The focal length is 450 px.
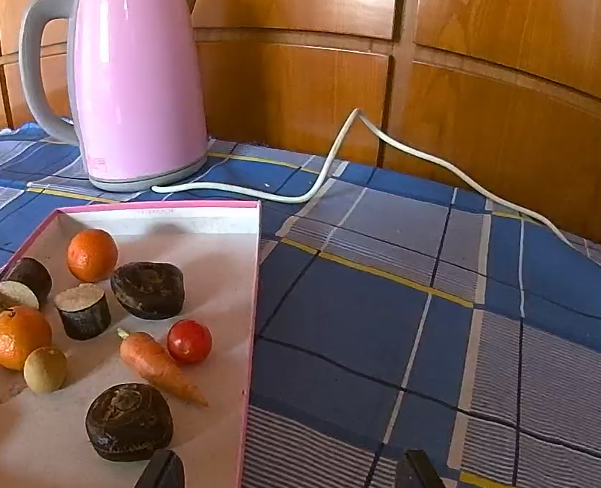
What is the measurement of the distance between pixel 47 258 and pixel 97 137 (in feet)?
0.50

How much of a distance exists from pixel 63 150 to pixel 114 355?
0.47 m

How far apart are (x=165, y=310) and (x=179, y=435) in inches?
3.36

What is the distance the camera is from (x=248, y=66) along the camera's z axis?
0.55 m

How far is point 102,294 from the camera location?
0.838 feet

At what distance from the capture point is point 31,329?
8.63 inches

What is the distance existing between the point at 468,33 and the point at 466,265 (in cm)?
26.5

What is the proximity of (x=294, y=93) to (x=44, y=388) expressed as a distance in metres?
0.45

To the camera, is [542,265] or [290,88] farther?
[290,88]

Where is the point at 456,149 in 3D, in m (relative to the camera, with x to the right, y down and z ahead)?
(0.180, -0.116, 0.495)

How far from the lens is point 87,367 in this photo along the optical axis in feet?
0.75

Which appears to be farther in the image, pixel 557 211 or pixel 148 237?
pixel 557 211

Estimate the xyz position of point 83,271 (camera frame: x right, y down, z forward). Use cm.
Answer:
(-15.2, 1.4, 28.7)

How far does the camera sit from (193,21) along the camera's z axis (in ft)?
1.77

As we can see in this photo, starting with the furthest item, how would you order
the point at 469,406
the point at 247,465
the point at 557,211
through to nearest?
1. the point at 557,211
2. the point at 469,406
3. the point at 247,465

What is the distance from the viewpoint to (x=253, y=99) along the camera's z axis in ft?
1.85

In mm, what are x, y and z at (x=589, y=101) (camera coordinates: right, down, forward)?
(314, -176, 403)

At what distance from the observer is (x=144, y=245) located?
34.7 centimetres

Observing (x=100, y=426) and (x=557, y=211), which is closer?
(x=100, y=426)

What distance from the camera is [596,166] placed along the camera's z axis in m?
0.43

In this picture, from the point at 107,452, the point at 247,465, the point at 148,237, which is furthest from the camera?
the point at 148,237

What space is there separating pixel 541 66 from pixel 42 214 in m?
0.55

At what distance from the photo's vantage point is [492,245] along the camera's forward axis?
1.298 feet
